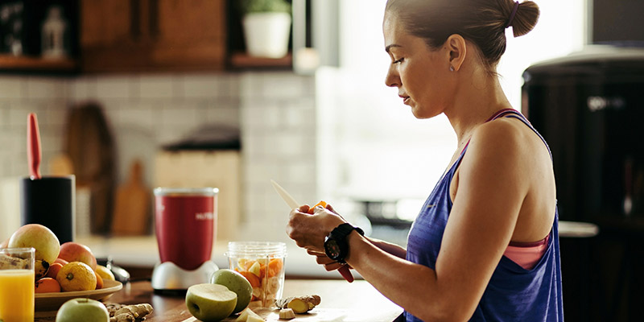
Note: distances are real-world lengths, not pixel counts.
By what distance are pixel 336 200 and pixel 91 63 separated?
1404mm

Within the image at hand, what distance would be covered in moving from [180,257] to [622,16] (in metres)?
2.02

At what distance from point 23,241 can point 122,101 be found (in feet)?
8.88

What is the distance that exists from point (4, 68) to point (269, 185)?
1395 mm

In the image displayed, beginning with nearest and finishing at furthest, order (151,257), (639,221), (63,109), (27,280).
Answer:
(27,280) → (639,221) → (151,257) → (63,109)

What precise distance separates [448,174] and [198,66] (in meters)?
2.48

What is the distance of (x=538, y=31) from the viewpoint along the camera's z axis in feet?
11.8

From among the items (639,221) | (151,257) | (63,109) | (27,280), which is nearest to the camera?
(27,280)

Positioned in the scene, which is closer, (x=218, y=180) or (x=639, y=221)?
(x=639, y=221)

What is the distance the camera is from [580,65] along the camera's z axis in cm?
271

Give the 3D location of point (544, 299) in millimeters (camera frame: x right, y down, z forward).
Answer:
(414, 258, 1447)

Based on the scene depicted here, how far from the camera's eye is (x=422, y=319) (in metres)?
1.37

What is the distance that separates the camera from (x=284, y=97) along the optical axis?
3688mm

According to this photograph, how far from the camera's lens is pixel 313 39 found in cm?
359

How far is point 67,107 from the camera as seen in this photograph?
4277 millimetres

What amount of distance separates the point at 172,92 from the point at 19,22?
2.70 feet

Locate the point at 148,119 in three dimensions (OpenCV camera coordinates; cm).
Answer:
(-92, -22, 413)

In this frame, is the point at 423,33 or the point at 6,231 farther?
the point at 6,231

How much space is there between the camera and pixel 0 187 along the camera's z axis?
12.0 feet

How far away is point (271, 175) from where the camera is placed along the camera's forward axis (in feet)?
12.3

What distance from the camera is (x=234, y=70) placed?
3697 mm

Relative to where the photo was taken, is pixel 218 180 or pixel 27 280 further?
pixel 218 180

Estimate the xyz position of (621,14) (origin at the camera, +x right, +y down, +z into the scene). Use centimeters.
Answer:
(115, -56, 299)
